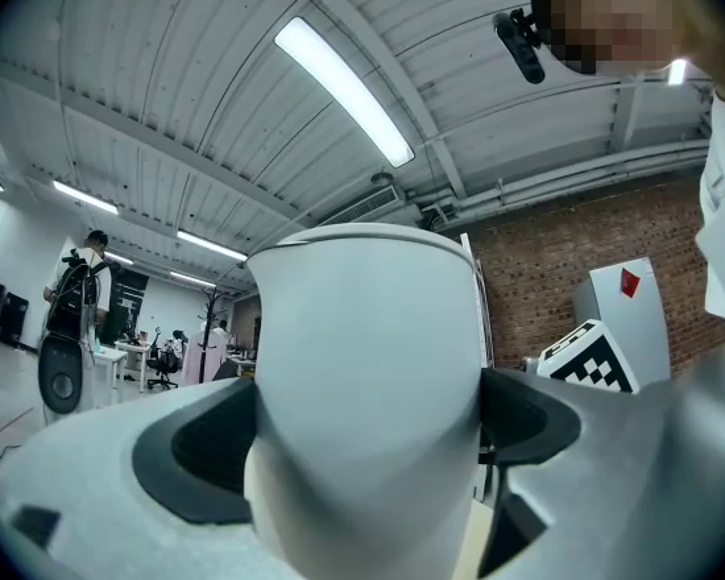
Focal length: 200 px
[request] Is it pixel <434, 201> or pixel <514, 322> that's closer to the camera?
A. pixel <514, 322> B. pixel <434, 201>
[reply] A
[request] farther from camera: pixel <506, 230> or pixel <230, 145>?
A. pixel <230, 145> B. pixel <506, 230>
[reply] B
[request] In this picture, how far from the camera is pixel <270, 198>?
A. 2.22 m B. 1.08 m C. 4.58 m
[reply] A
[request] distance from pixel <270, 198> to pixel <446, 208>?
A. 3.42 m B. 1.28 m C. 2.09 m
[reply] C
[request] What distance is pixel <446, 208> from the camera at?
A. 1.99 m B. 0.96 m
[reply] A
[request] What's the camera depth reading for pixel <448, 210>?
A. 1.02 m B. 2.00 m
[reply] B
